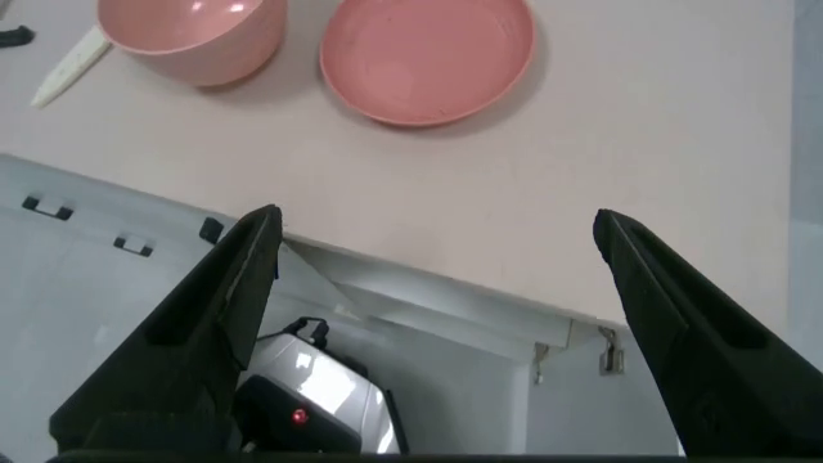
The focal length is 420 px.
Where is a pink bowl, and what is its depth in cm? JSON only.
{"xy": [198, 45], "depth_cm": 30.8}
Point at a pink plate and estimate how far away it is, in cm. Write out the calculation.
Pixel: (425, 58)
Opposite edges: (320, 63), (527, 63)
Size in pixels = 527 − 320 = 207 px
Real size ≈ 17.9 cm
Distance = focal length × real size ÷ size in pixels = 420 × 17.9 ÷ 207 = 36.3 cm
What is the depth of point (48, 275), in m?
1.284
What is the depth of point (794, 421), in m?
0.063
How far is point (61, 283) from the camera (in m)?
1.268
